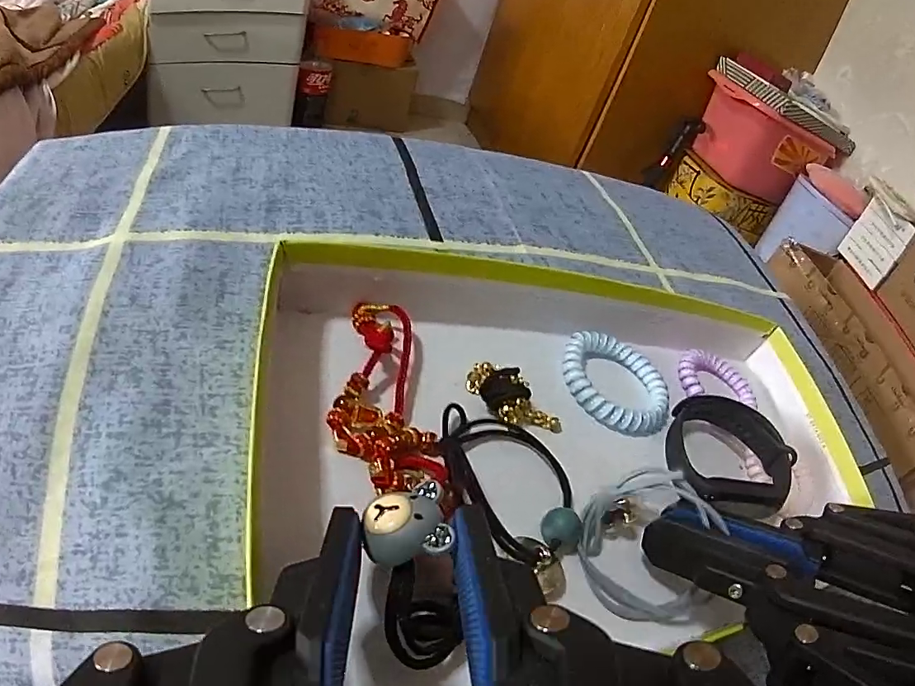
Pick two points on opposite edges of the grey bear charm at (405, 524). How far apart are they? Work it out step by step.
Real span ≈ 1.6 cm
Endpoints: (396, 491), (414, 556)
Apparent span = √((414 - 396)² + (556 - 491)²) = 67 px
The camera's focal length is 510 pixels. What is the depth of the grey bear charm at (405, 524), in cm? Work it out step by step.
Depth = focal length × real span / apparent span = 510 × 1.6 / 67 = 12.2 cm
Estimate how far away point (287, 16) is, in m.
0.92
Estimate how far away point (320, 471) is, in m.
0.16
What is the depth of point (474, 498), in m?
0.16
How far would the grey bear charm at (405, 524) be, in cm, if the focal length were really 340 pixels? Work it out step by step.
Depth = focal length × real span / apparent span = 340 × 1.6 / 67 = 8.1 cm
